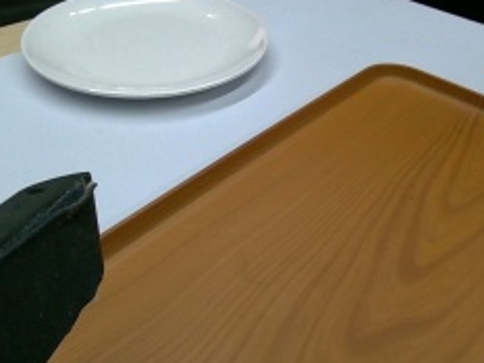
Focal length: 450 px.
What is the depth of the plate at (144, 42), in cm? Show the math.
True size ≈ 19.5 cm
Edges: (21, 42), (266, 42)
Apparent size = 266 - 21 = 245 px
Depth = focal length · true size / apparent size = 450 · 19.5 / 245 = 35.8 cm
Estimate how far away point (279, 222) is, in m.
0.252
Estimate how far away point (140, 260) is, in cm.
22.4
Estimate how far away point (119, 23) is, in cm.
40.9
